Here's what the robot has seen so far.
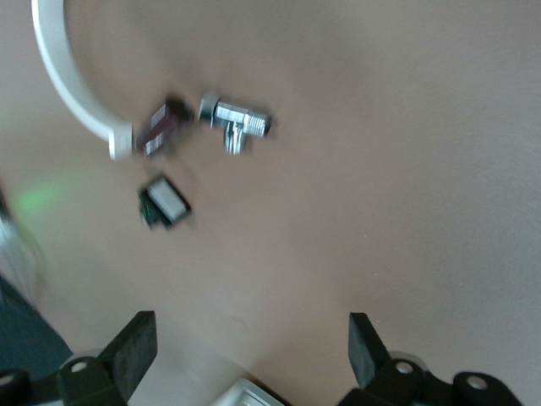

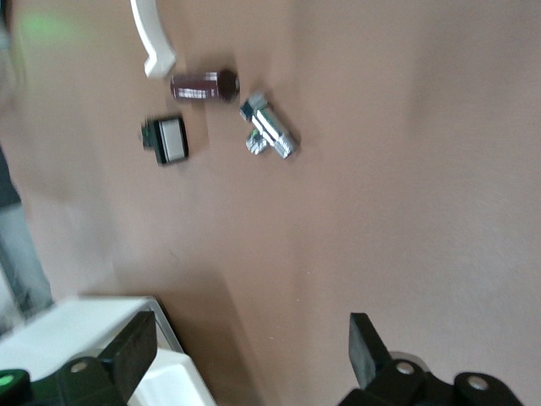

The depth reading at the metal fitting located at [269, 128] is 27 cm.
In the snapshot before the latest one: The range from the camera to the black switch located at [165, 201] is 34 cm.
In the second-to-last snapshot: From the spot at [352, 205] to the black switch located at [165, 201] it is 19 cm.
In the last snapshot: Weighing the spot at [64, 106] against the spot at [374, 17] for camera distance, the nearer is the spot at [374, 17].
